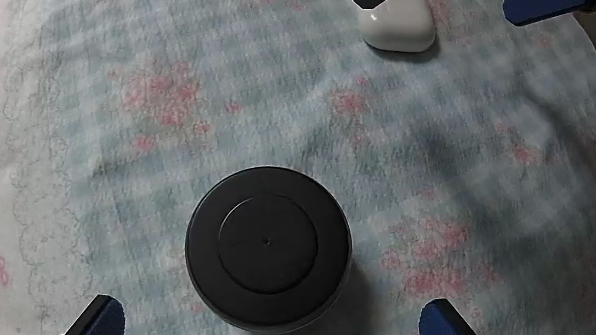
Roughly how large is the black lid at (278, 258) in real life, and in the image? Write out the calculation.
Physical span ≈ 5.1 cm
Edge pixels: (210, 190), (327, 308)
Span in the image = √((327 - 210)² + (308 - 190)²) = 166 px
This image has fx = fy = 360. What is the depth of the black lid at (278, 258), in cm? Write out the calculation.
Distance = focal length × physical span / span in the image = 360 × 5.1 / 166 = 11.1 cm
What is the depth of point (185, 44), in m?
0.172
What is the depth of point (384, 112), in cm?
16.1
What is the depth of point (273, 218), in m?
0.106
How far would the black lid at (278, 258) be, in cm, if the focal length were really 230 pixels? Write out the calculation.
Distance = focal length × physical span / span in the image = 230 × 5.1 / 166 = 7.1 cm
